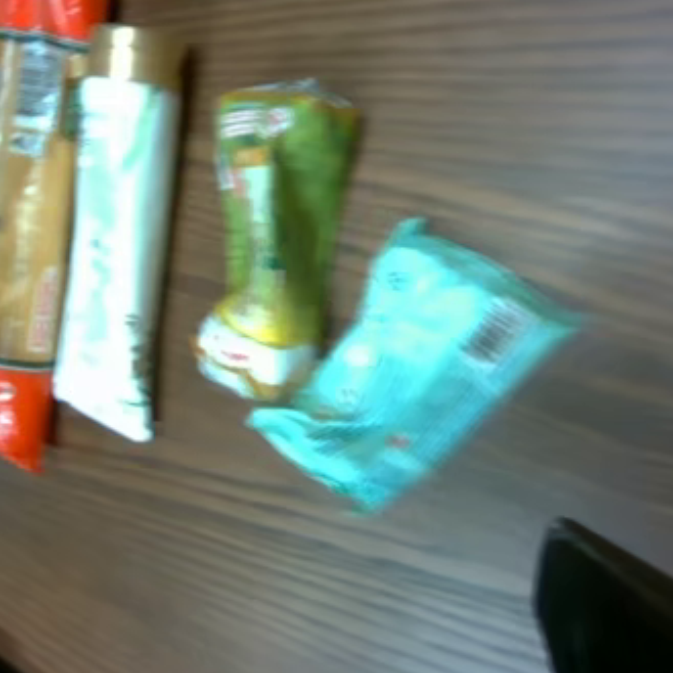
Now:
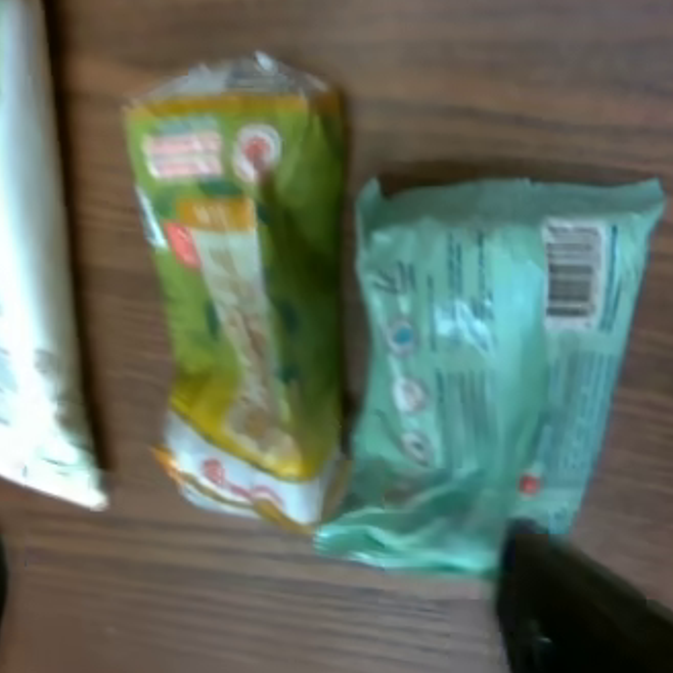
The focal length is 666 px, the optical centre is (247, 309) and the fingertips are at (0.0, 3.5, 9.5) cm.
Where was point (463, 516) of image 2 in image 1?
[351, 443]
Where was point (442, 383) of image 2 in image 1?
[382, 359]
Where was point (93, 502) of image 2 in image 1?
[142, 438]
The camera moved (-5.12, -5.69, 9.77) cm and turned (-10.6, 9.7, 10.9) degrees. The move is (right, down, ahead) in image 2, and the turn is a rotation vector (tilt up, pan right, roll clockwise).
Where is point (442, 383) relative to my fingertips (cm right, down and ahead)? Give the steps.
In image 1: (382, 359)
Lens distortion: small
Without the rotation = (382, 359) rotated by (10.6, -9.7, -10.9) degrees = (263, 221)
Disparity in x = 263 − 442 = -179 px
Pixels from centre = 263 − 247 = 16 px
Depth = (focal length × move right − pixels from centre × move ahead) ÷ disparity = (666 × (-5.12) − 16 × 9.77) ÷ (-179) = (-3409.92 − 156.32) ÷ (-179) = -3566.24 ÷ (-179) = 19.9 cm
Right of the camera = (x − centre x) × depth ÷ focal length = (442 − 247) × 19.9 ÷ 666 = 5.8 cm
Down from the camera = (y − centre y) × depth ÷ focal length = (383 − 309) × 19.9 ÷ 666 = 2.2 cm
From the fingertips = (right, down, depth) − fingertips = (5.8, 2.2, 19.9) − (0.0, 3.5, 9.5) = (5.8, -1.3, 10.4) cm
Between the fingers? no
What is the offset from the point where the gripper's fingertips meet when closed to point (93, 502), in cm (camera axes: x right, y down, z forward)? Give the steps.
In image 1: (142, 438)
Lens distortion: small
Without the rotation = (142, 438) rotated by (10.6, -9.7, -10.9) degrees = (42, 345)
Disparity in y = 345 − 502 = -157 px
Pixels from centre = 345 − 309 = 36 px
Depth = (focal length × move down − pixels from centre × move ahead) ÷ disparity = (666 × (-5.69) − 36 × 9.77) ÷ (-157) = (-3789.54 − 351.72) ÷ (-157) = -4141.26 ÷ (-157) = 26.4 cm
Right of the camera = (x − centre x) × depth ÷ focal length = (93 − 247) × 26.4 ÷ 666 = -6.1 cm
Down from the camera = (y − centre y) × depth ÷ focal length = (502 − 309) × 26.4 ÷ 666 = 7.7 cm
From the fingertips = (right, down, depth) − fingertips = (-6.1, 7.7, 26.4) − (0.0, 3.5, 9.5) = (-6.1, 4.2, 16.9) cm
Between the fingers? no
